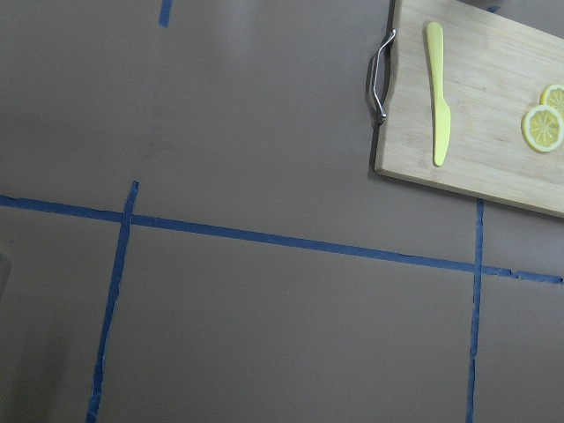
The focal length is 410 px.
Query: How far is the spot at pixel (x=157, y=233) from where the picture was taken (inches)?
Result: I'd estimate 15.8 in.
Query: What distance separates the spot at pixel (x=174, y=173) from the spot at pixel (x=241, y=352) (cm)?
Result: The distance is about 19.2 cm.
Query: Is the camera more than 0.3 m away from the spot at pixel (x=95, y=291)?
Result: Yes
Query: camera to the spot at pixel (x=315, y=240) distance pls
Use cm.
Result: Depth: 44.2 cm.
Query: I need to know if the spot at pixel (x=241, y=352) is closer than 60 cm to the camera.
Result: Yes
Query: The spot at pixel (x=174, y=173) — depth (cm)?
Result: Close to 41.3 cm.
